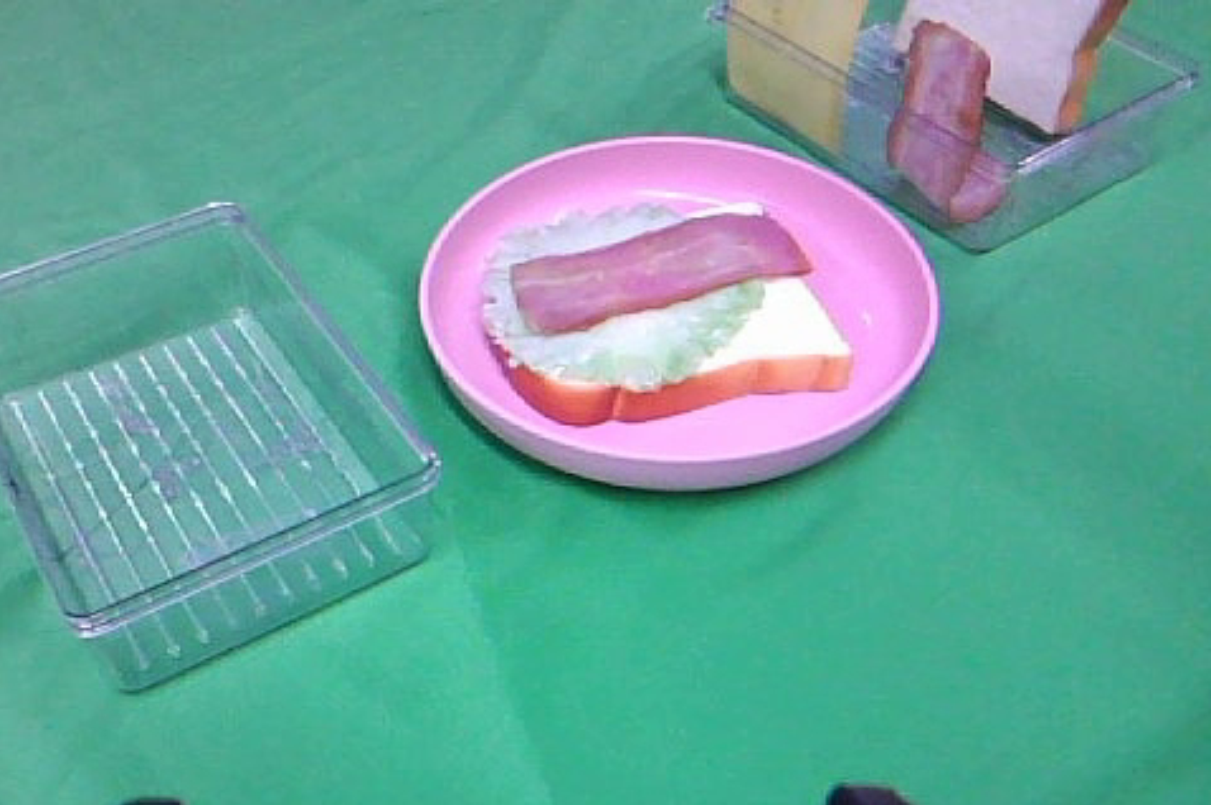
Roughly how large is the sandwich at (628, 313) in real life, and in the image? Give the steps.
Real size ≈ 13.5 cm
Edges: (490, 336), (805, 284)
Apparent size = √((805 - 490)² + (336 - 284)²) = 319 px
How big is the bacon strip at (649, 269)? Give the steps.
Real size ≈ 12.5 cm
Edges: (517, 303), (789, 234)
Apparent size = √((789 - 517)² + (303 - 234)²) = 281 px
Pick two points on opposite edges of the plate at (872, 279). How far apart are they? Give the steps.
Real size ≈ 20.7 cm
Edges: (421, 313), (938, 313)
Apparent size = 938 - 421 = 517 px
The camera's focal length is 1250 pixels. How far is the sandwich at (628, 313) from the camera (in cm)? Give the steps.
Depth = focal length · real size / apparent size = 1250 · 13.5 / 319 = 52.9 cm
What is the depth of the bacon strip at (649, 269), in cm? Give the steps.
Depth = focal length · real size / apparent size = 1250 · 12.5 / 281 = 55.6 cm
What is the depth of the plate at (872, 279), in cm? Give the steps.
Depth = focal length · real size / apparent size = 1250 · 20.7 / 517 = 50.0 cm
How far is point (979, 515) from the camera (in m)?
0.469
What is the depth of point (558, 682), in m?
0.426
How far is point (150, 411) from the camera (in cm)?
52.0
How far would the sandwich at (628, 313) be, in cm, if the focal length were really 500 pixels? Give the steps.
Depth = focal length · real size / apparent size = 500 · 13.5 / 319 = 21.2 cm
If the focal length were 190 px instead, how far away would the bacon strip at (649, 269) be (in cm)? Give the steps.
Depth = focal length · real size / apparent size = 190 · 12.5 / 281 = 8.5 cm
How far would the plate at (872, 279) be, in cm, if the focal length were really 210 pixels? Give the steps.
Depth = focal length · real size / apparent size = 210 · 20.7 / 517 = 8.4 cm
